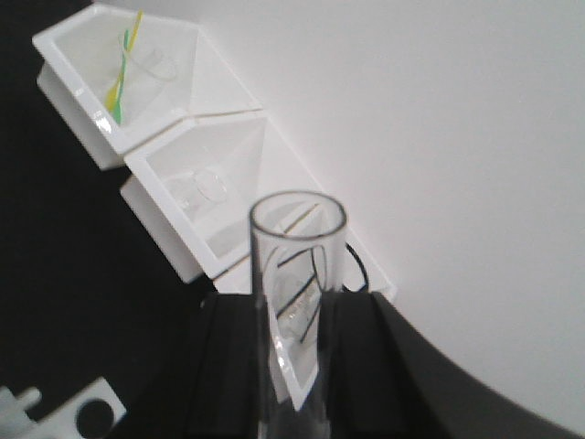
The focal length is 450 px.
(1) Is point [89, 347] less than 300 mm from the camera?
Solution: No.
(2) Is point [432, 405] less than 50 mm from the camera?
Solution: No.
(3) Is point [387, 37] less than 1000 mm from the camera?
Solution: Yes.
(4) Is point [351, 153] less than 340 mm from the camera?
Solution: No.
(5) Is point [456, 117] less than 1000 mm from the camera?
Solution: Yes.
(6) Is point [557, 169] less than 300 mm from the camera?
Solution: No.
